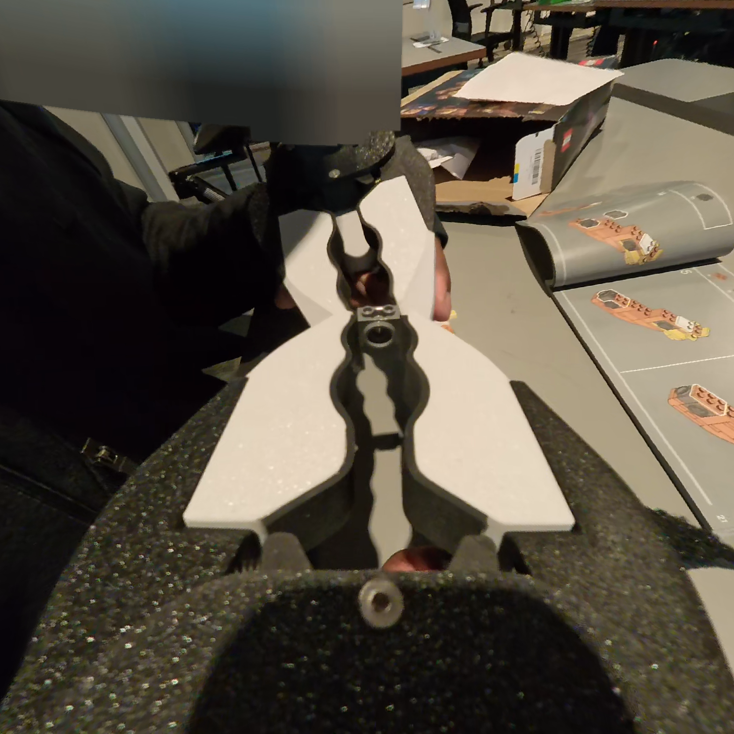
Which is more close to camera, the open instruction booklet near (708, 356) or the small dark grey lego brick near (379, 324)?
the small dark grey lego brick

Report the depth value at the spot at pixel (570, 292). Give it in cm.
28.3 centimeters

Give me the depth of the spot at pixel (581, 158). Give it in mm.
455 millimeters

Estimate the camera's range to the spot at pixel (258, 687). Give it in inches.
1.8 inches

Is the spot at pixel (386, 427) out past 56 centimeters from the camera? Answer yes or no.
no

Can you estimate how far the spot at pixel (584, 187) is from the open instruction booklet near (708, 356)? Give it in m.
0.265 meters

